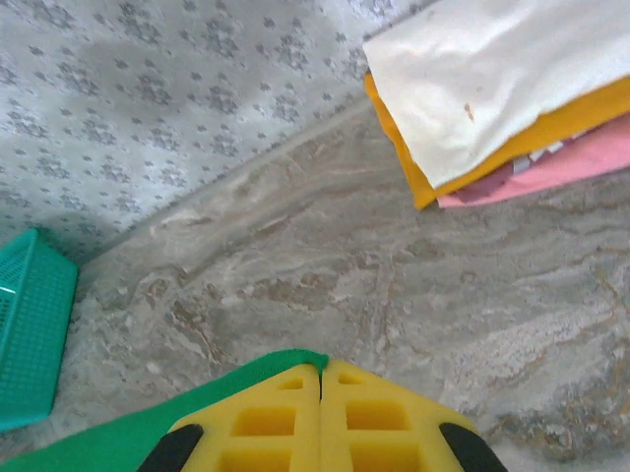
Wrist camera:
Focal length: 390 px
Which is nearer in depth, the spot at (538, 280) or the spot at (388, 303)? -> The spot at (538, 280) is the nearer one.
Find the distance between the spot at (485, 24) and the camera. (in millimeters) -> About 358 mm from the camera.
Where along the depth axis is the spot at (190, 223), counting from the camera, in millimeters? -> Estimated at 616 mm.
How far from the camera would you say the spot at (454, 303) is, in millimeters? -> 348 mm from the camera.
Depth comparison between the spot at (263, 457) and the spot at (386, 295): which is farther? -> I think the spot at (386, 295).
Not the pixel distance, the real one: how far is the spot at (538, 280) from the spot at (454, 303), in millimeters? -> That's roughly 71 mm.
